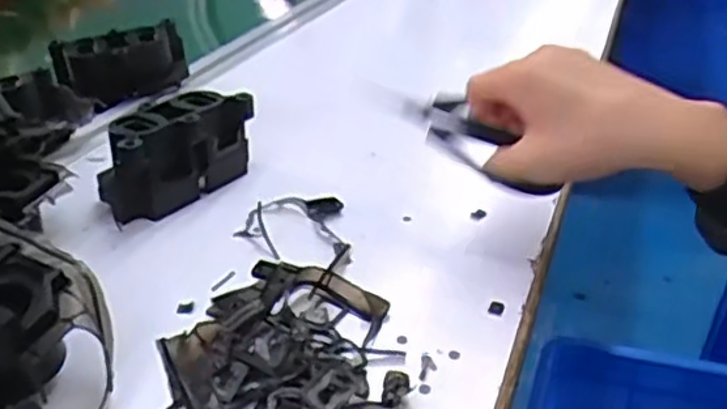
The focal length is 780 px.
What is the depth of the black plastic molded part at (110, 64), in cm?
60.0
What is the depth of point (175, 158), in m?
0.434
